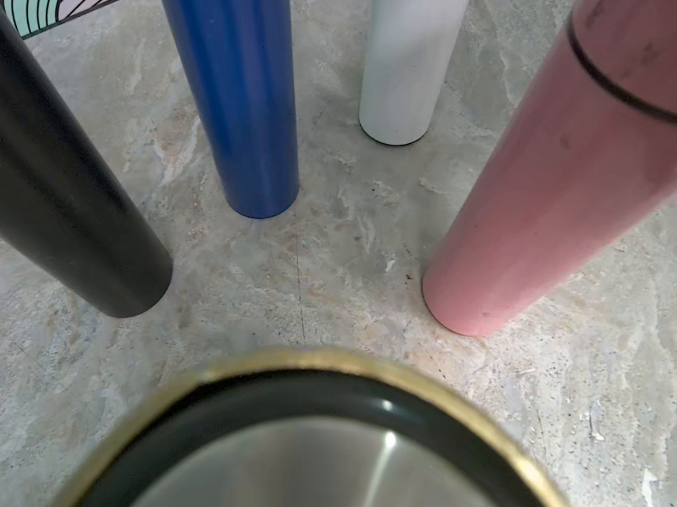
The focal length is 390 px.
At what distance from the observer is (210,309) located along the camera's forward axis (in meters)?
0.283

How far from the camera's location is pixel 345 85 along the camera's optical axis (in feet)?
1.272

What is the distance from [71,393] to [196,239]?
135 mm

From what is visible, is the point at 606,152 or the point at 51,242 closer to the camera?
the point at 606,152

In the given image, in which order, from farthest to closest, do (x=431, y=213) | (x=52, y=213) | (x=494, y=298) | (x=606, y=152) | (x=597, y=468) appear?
(x=431, y=213)
(x=597, y=468)
(x=494, y=298)
(x=52, y=213)
(x=606, y=152)

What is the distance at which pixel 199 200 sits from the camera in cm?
32.4

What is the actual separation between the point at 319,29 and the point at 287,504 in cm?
44.0

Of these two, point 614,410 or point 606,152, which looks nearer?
point 606,152

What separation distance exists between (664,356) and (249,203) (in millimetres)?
314

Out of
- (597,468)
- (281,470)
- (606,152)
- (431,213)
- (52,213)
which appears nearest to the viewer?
(281,470)

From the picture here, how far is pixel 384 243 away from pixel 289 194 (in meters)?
0.084

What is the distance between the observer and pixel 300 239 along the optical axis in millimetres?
313

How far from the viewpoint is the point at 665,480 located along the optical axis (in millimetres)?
253

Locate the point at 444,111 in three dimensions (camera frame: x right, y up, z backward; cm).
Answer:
(9.6, 12.3, -37.7)

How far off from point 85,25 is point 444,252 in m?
0.446

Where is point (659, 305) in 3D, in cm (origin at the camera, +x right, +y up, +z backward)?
(23.3, -3.6, -30.4)

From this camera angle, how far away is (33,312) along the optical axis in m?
0.274

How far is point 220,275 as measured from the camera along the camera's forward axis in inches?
11.62

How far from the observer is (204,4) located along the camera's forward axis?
0.171 metres

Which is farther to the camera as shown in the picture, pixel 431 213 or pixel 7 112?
pixel 431 213

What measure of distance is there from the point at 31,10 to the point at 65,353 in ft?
1.277

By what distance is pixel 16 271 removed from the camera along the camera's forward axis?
0.287 m

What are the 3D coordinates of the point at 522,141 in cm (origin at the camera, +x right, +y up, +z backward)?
(7.1, 4.1, -16.1)
